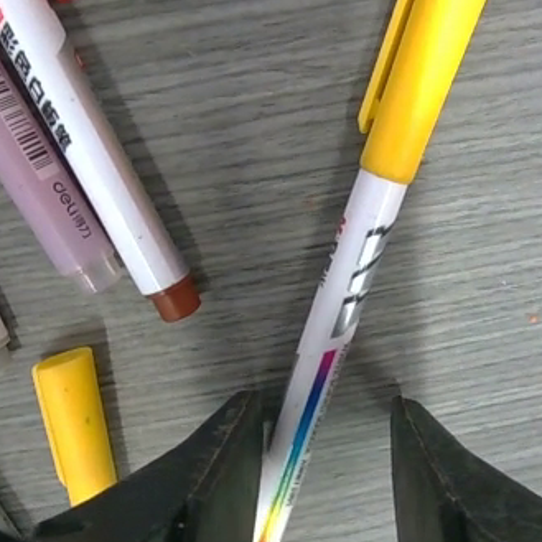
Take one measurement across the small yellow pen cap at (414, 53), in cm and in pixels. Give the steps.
Real size ≈ 1.5 cm
Edges: (384, 41), (456, 70)
Apparent size = √((456 - 384)² + (70 - 41)²) = 78 px
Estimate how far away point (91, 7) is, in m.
0.115
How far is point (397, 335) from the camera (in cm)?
14.6
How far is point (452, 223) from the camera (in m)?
0.136
